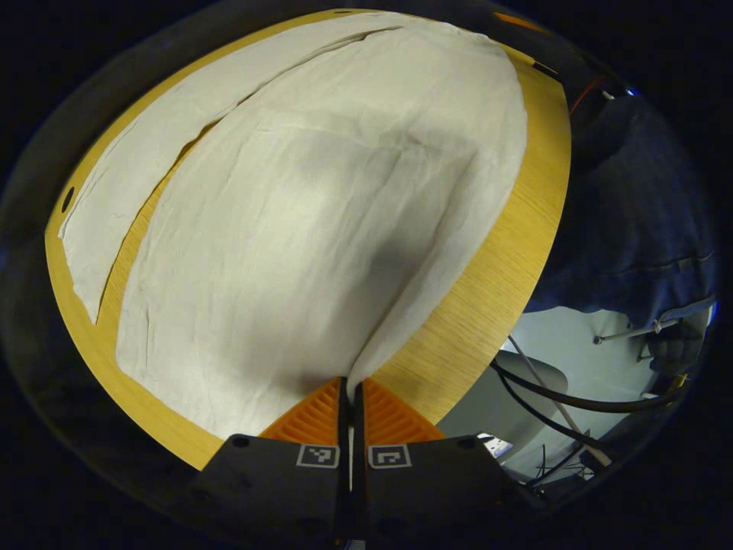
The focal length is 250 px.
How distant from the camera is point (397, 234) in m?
0.14

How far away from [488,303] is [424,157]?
11.2cm

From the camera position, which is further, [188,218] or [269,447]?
[188,218]

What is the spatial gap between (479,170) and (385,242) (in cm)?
8.8

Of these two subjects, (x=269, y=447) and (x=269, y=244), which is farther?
(x=269, y=244)

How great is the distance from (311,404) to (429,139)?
19.8 cm

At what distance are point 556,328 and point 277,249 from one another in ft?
3.81

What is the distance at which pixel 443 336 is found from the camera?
135mm

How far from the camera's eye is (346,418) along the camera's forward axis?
0.10 metres

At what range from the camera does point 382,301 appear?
13.6 centimetres

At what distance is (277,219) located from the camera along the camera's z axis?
13.6 centimetres

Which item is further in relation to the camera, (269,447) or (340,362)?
(340,362)

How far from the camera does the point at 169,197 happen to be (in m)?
0.14

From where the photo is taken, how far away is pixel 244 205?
0.448ft

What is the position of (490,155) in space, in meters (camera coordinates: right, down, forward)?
(0.090, -0.097, 0.140)

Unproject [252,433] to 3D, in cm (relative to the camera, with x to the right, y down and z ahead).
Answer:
(-8.2, 13.2, 12.9)

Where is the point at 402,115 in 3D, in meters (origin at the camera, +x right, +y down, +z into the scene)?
(0.029, -0.134, 0.144)

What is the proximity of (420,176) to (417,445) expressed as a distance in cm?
15.7

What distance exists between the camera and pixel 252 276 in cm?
13.4

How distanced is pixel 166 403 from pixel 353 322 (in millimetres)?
186

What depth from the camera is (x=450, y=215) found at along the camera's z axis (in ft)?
0.45
